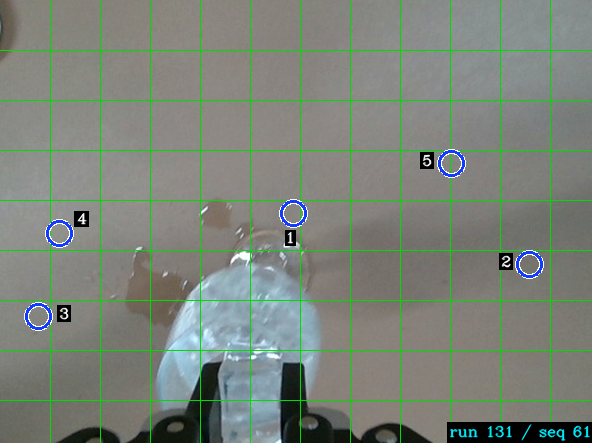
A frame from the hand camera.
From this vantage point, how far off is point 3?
About 0.402 meters.

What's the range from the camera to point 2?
About 0.377 meters.

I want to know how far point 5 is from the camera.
About 0.367 meters.

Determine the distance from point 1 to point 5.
About 0.132 meters.

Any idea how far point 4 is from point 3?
About 0.081 meters.

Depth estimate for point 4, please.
About 0.388 meters.

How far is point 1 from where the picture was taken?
About 0.378 meters.

